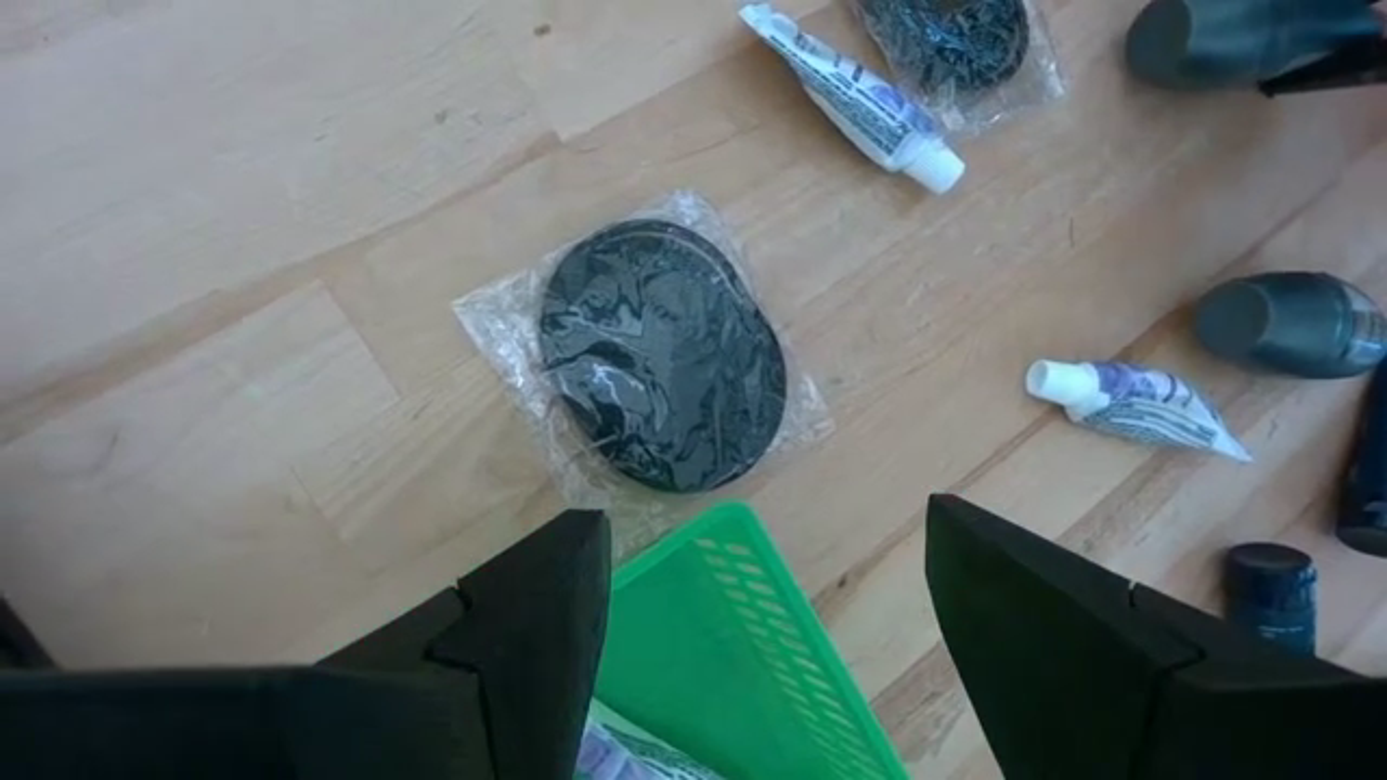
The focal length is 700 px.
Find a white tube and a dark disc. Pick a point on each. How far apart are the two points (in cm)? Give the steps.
White tube: at (883, 122), depth ≈ 25.5 cm
Dark disc: at (662, 354), depth ≈ 24.4 cm
Offset across the image ≈ 11.7 cm
Depth offset = 25.5 - 24.4 = 1.1 cm
Total distance = sqrt(offset across the image^2 + depth offset^2) = sqrt(11.7^2 + 1.1^2) = 11.8 cm
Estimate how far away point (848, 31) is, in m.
0.28
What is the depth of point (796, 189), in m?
0.27
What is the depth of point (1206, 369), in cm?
31.7
